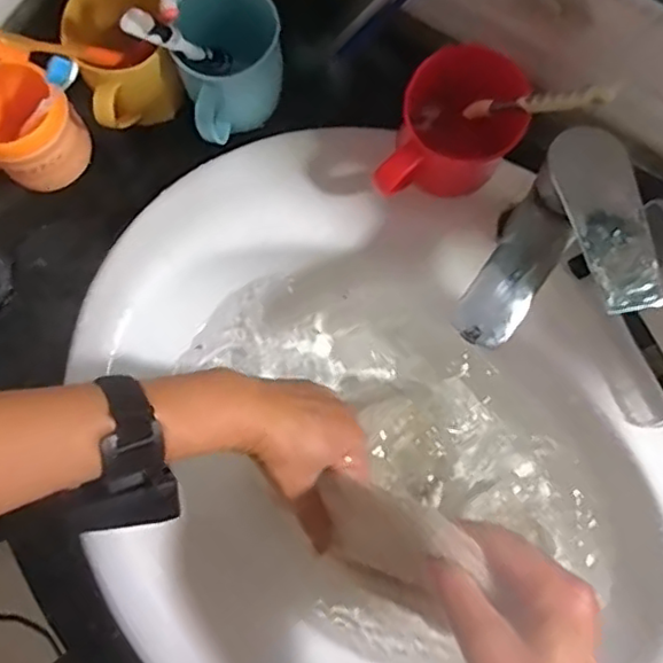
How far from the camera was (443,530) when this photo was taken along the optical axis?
1.274ft

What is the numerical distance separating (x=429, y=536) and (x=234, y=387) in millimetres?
149

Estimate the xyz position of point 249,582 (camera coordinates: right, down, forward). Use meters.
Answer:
(-0.089, 0.261, 0.781)

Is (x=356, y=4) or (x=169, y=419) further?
(x=356, y=4)

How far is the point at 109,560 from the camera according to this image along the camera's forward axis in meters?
0.553

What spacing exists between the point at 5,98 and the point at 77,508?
0.326 m

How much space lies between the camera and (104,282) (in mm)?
562

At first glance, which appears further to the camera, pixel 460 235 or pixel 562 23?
pixel 460 235

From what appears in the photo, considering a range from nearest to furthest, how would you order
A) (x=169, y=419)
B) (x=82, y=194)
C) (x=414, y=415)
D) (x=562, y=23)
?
1. (x=169, y=419)
2. (x=562, y=23)
3. (x=82, y=194)
4. (x=414, y=415)

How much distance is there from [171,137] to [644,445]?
0.452 metres

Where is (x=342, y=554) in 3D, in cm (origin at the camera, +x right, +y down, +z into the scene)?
(0.6, 15.1, 50.9)

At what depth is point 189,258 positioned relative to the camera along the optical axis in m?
0.570

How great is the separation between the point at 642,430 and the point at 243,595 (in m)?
0.443

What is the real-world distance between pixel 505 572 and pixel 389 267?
292 millimetres

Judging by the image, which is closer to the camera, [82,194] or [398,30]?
[398,30]

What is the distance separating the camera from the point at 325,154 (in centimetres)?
58.5

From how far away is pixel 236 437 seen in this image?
1.455ft

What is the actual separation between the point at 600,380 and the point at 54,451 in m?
0.403

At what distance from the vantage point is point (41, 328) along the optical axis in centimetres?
58.7

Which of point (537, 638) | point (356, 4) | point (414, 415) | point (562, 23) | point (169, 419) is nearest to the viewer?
point (537, 638)

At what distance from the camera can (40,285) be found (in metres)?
0.584

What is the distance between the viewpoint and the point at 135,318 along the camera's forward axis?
0.556m

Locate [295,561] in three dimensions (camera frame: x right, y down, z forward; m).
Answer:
(-0.040, 0.236, 0.772)
